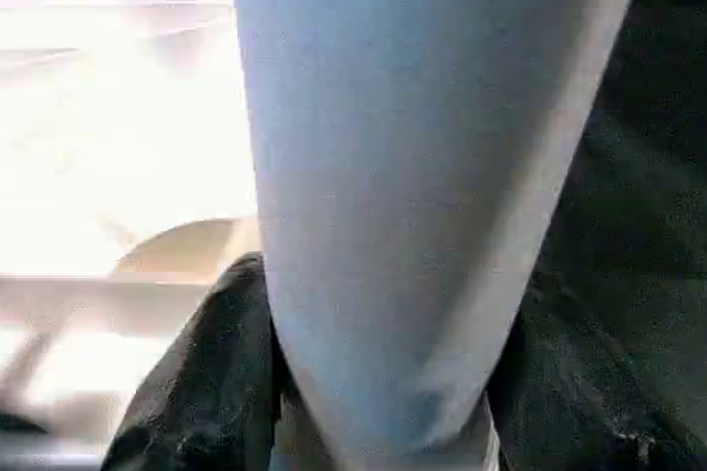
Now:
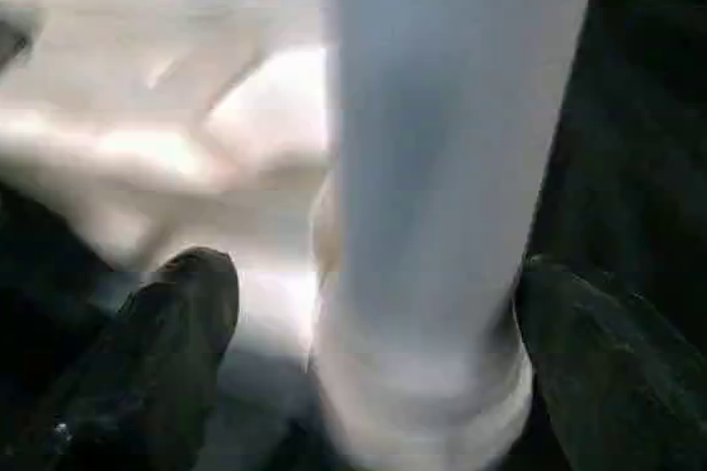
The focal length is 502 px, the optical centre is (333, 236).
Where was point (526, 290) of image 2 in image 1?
on the gripper
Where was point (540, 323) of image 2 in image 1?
on the gripper
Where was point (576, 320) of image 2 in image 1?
on the gripper
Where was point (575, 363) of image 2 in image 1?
on the gripper
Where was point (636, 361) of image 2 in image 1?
on the gripper
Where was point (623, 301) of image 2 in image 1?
on the gripper
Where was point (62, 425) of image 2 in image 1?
on the gripper
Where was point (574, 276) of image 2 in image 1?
on the gripper
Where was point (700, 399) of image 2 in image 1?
on the gripper
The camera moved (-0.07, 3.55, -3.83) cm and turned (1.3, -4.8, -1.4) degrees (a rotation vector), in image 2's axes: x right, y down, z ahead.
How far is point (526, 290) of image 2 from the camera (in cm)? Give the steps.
In image 1: it moves with the camera, so can't triangulate
Depth by eye: about 8.8 cm
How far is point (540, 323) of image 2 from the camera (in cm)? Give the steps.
In image 1: it moves with the camera, so can't triangulate
Depth by eye: about 8.5 cm
